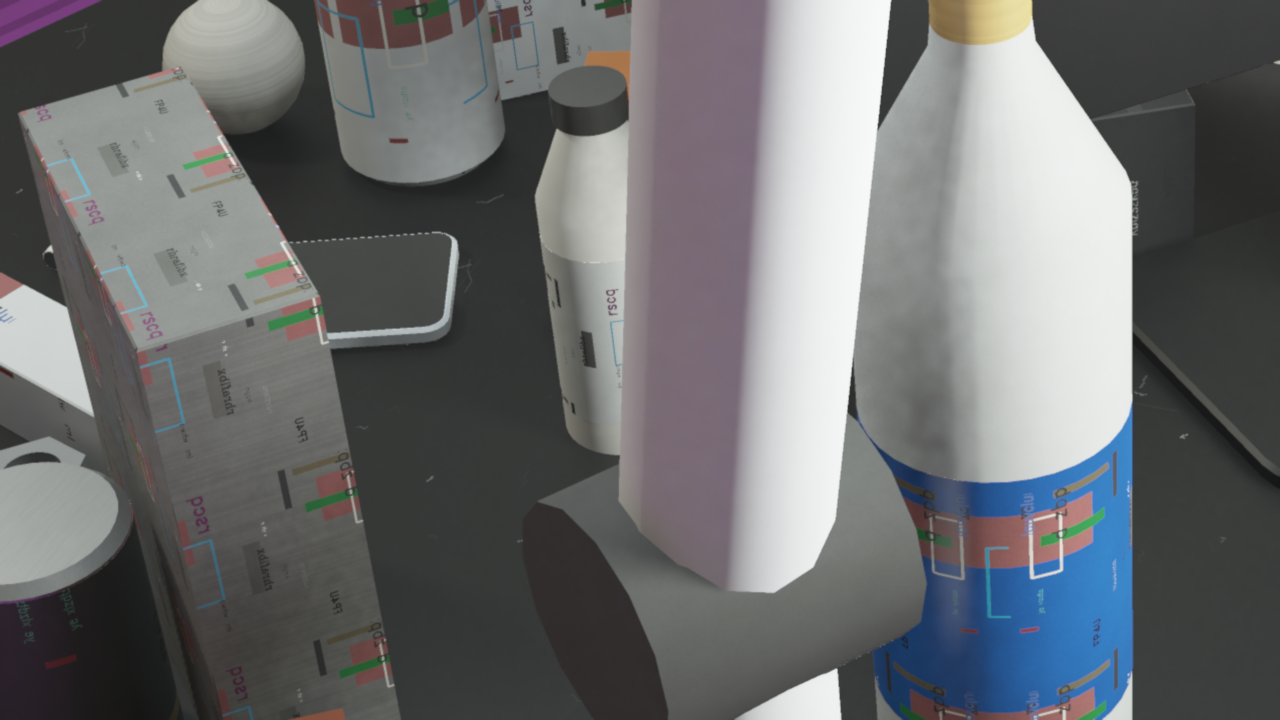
[INFO] Distance (the surface at [397, 475], the ball seen at [238, 60]): 0.9 feet.
[INFO] spatial distance the surface at [1264, 331] to the box seen at [213, 404]: 1.6 feet.
[INFO] the ball seen at [238, 60] camera range: 4.7 feet.
[INFO] the surface at [397, 475] depth: 4.1 feet.
[INFO] deeper of the surface at [361, 400] and the surface at [1089, 297]: The surface at [361, 400].
